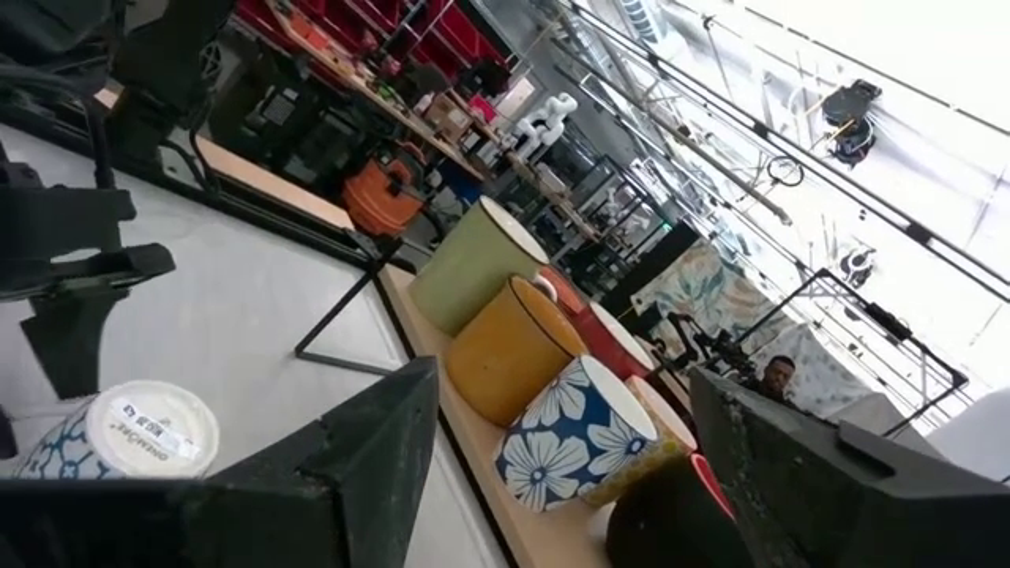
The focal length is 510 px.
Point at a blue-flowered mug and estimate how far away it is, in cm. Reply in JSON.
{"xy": [584, 428], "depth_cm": 34.6}
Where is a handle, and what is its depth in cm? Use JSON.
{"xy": [542, 283], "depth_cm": 49.8}
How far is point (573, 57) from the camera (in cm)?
520.6
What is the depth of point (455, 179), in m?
4.044
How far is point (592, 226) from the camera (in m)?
5.274
